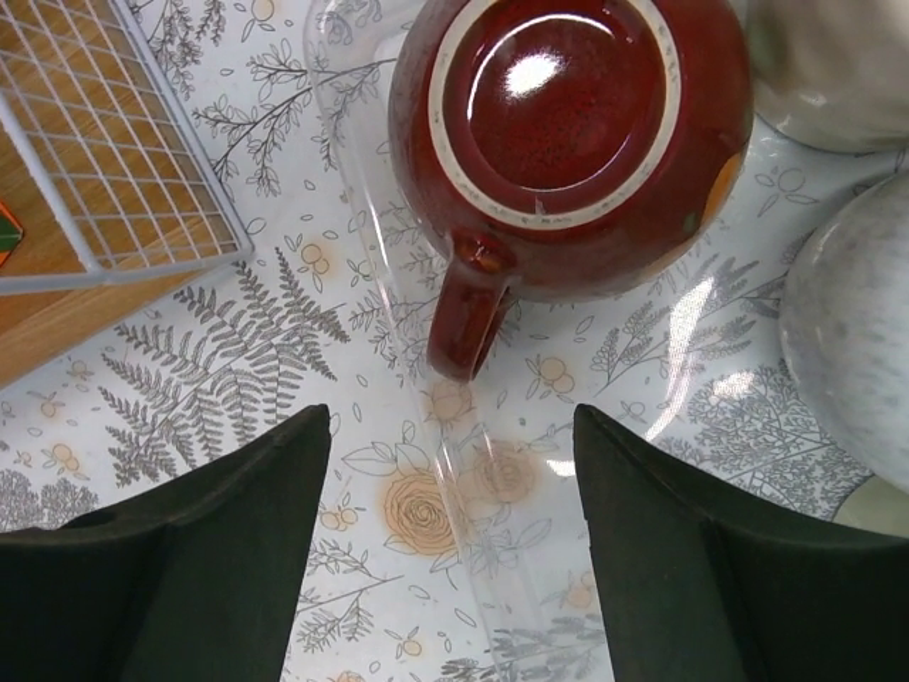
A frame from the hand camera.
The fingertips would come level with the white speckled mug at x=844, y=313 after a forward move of 0.013 metres.
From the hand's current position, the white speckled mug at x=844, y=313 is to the right.
